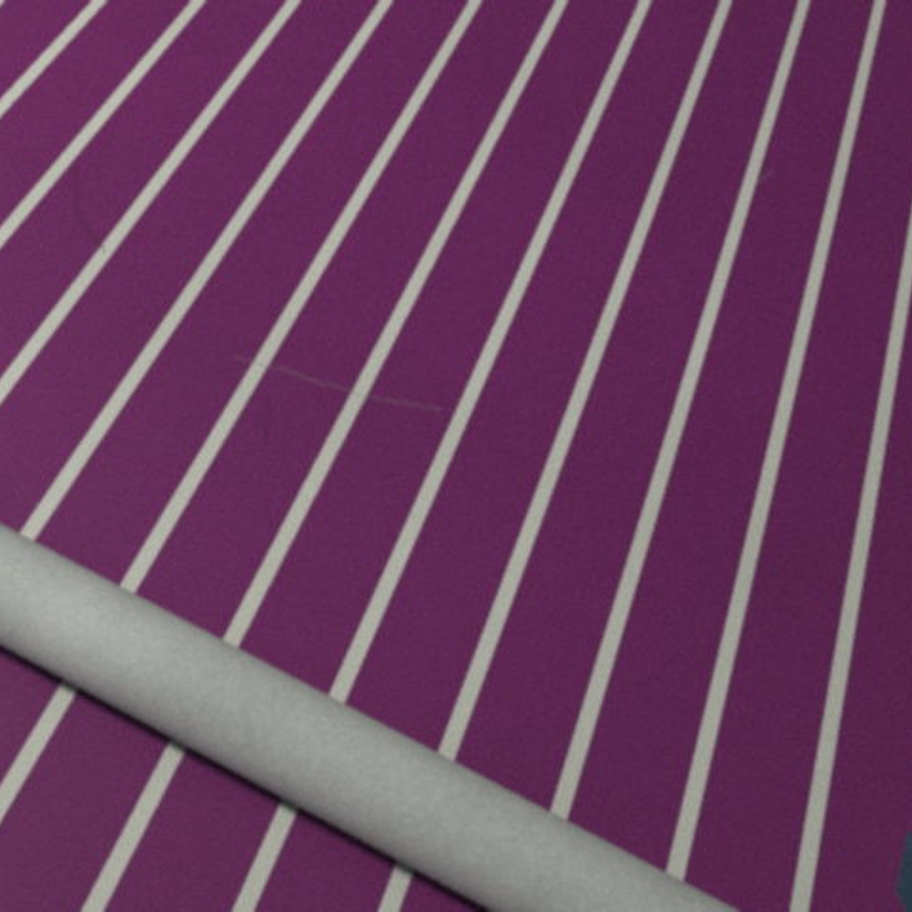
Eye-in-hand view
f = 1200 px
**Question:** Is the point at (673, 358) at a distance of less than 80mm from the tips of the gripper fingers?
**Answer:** no

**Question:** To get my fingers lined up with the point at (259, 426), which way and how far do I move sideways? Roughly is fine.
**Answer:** left by 12mm

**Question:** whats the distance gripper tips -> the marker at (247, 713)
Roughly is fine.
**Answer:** about 27mm

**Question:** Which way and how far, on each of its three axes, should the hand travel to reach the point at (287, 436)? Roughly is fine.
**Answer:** left by 8mm, up by 11mm, forward by 71mm

